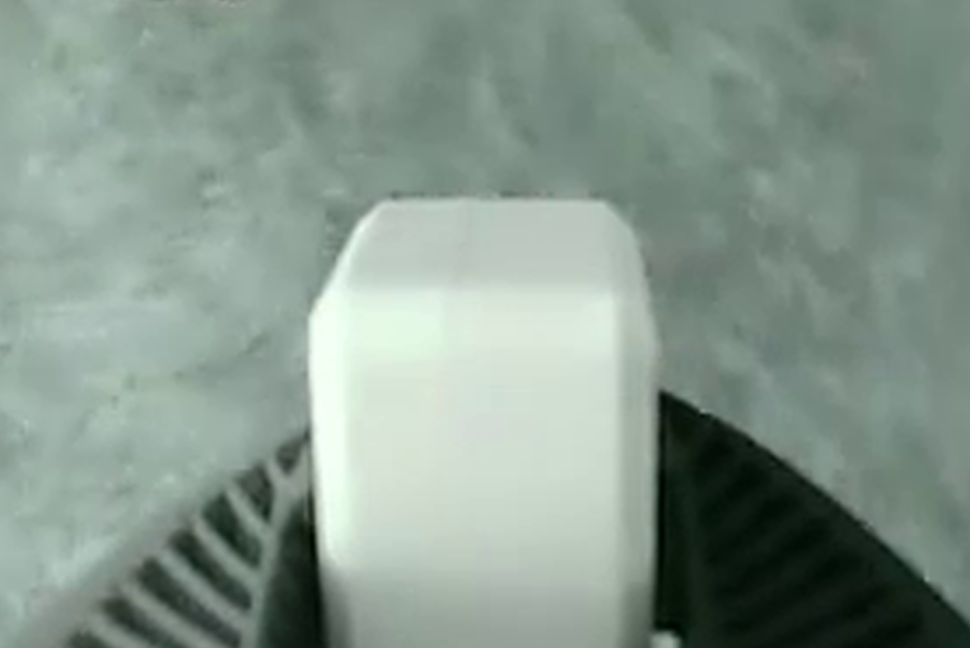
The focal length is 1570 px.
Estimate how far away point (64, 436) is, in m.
0.184
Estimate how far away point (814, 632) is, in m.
0.100
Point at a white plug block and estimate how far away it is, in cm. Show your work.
Location: (485, 348)
Opposite edges: (327, 607), (649, 607)
Size in the image = 649 − 327 = 322 px
Physical size ≈ 2.1 cm
Distance = focal length × physical size / size in the image = 1570 × 2.1 / 322 = 10.2 cm
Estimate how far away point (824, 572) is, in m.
0.105
